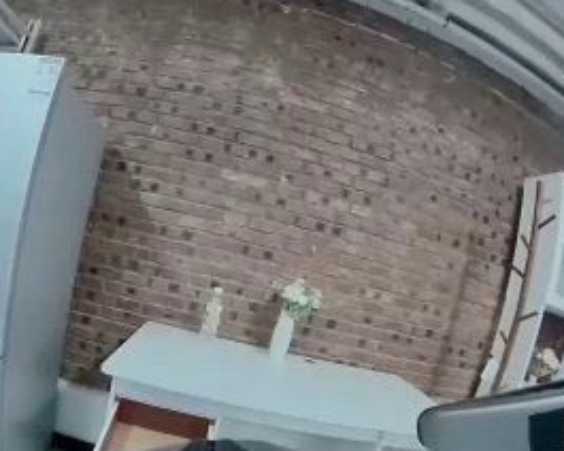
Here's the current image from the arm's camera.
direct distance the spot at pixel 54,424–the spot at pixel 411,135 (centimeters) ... 217.4
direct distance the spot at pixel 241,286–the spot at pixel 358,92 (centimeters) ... 104.8
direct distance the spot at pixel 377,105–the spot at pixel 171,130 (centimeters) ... 95.7
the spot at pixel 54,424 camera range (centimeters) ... 102.8
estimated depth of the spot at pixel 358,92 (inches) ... 60.4
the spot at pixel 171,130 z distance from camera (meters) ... 1.316
